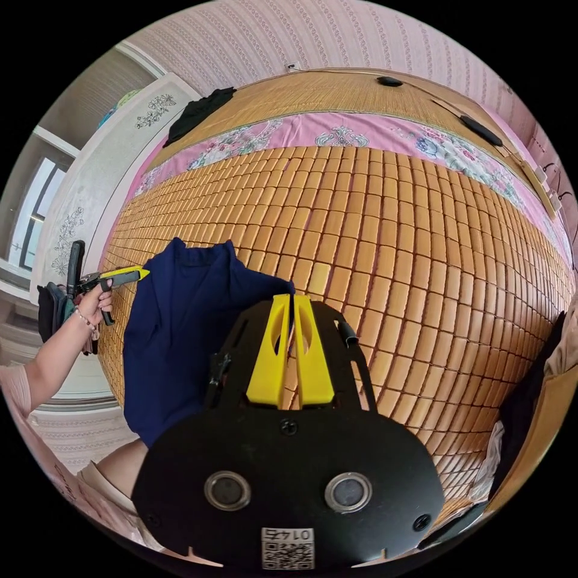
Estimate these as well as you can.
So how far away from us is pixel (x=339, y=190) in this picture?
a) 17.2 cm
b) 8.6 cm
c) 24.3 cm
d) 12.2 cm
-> a
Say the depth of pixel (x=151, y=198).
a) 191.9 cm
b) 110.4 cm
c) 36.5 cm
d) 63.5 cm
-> c
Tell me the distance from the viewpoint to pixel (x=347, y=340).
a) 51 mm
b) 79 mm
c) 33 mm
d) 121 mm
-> b
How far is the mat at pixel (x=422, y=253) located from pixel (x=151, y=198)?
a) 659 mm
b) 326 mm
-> a
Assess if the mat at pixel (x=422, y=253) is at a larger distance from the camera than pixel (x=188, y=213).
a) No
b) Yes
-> a
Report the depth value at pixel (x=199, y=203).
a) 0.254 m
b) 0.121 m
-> a
